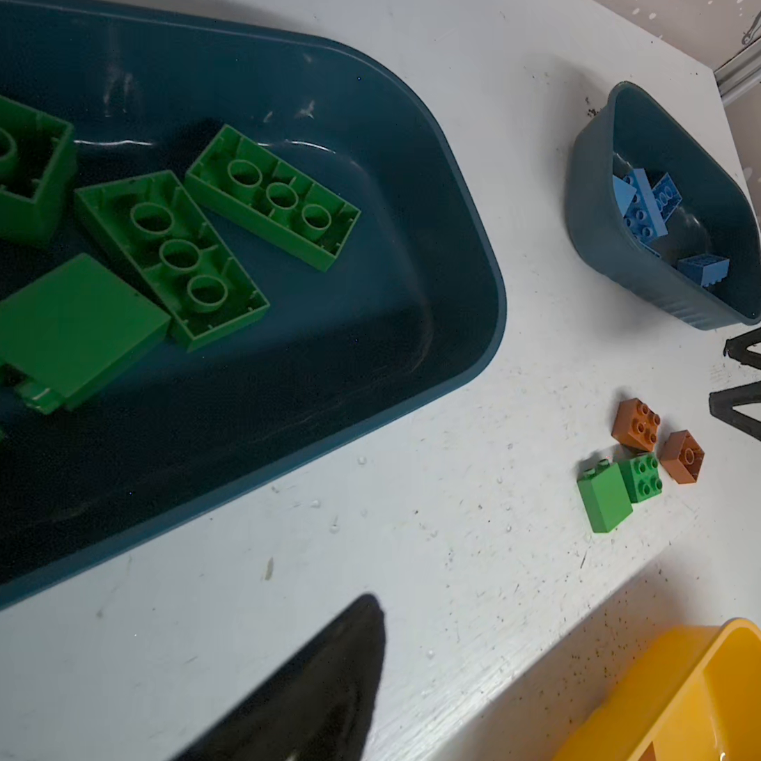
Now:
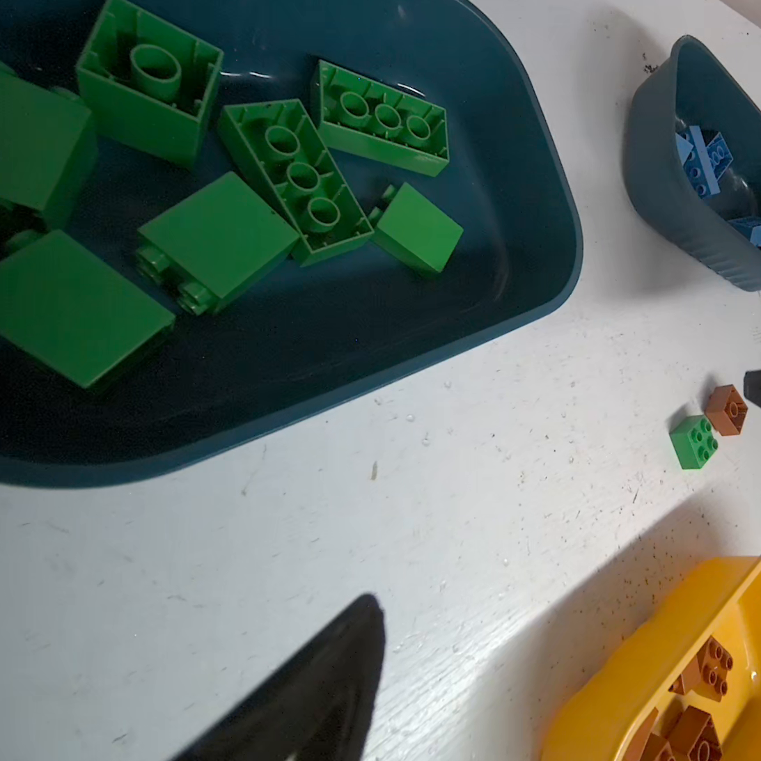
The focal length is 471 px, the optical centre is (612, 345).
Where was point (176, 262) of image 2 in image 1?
[7, 362]
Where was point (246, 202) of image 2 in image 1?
[102, 288]
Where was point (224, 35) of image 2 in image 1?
[90, 103]
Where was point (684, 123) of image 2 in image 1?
[630, 166]
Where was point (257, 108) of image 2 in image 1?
[117, 186]
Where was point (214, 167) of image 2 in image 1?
[66, 250]
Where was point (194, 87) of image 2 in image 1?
[41, 164]
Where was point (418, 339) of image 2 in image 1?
[325, 416]
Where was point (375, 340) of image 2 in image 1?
[273, 421]
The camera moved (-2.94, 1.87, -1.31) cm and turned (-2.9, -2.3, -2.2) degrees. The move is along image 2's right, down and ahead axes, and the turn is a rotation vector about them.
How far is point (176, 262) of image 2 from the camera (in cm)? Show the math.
Match in image 1: (7, 362)
Lens distortion: small
Corrected for the turn = (7, 362) rotated by (2.9, 2.3, 2.2) degrees = (55, 316)
Disparity in x = 55 − 176 = -121 px
Pixels from centre = 55 − 612 = -557 px
Depth = (focal length × move right − pixels from centre × move ahead) ÷ disparity = (471 × (-2.94) − (-557) × (-1.31)) ÷ (-121) = (-1384.74 − 729.67) ÷ (-121) = -2114.41 ÷ (-121) = 17.5 cm
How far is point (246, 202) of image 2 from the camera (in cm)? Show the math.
Match in image 1: (102, 288)
Lens distortion: small, but non-square pixels can throw off triangulation
Estimated depth ≈ 18.7 cm
